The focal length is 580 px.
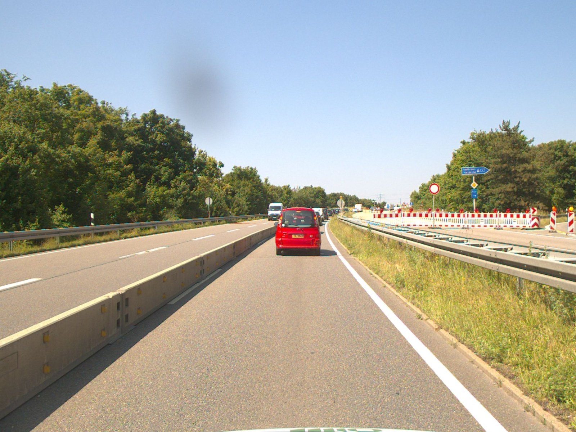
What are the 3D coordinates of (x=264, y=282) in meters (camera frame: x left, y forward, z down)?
(0.52, 12.79, 1.39)

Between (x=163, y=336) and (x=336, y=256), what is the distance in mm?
13274

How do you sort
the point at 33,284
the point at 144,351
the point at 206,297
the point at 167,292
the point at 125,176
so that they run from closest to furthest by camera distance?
the point at 144,351
the point at 167,292
the point at 206,297
the point at 33,284
the point at 125,176

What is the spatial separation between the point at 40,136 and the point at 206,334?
3186 centimetres

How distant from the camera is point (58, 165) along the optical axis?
3514 cm

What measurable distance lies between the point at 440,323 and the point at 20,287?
834cm

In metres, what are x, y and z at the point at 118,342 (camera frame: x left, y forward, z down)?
(1.97, 6.86, 1.41)

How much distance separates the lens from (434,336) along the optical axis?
7301 mm

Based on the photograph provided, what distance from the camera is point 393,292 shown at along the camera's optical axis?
11.1 metres

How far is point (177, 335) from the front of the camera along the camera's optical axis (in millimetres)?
7236

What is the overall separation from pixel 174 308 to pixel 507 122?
69.3 metres

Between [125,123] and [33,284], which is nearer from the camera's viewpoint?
[33,284]

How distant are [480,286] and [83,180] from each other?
119 ft

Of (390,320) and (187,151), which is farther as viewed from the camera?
(187,151)

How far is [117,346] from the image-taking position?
665 centimetres

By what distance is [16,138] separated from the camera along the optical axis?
29192 mm

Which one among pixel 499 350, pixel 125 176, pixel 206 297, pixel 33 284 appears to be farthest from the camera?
pixel 125 176

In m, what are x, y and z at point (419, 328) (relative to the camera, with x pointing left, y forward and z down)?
(-1.75, 7.68, 1.43)

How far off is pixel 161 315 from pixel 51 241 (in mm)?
17232

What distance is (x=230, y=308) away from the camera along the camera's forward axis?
30.2 ft

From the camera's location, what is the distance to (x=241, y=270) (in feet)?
50.2

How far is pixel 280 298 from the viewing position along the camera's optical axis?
400 inches

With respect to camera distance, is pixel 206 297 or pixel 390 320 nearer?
pixel 390 320
